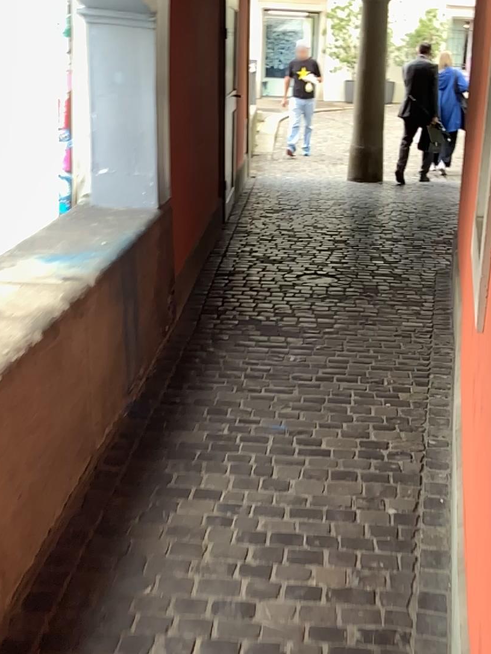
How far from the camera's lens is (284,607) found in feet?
7.93

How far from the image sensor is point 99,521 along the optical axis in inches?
113

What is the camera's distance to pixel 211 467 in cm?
327

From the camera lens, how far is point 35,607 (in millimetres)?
2402

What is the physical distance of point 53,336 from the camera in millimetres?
2729

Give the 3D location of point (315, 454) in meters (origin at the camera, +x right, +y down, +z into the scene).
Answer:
(0.25, 0.45, 3.38)

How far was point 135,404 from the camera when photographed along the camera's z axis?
3.83m

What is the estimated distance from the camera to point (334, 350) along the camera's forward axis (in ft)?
14.8

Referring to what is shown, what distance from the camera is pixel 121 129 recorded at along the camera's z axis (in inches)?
173

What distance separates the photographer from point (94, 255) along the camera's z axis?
138 inches

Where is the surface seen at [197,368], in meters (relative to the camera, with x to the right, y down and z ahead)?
(-0.21, 0.19, 4.31)
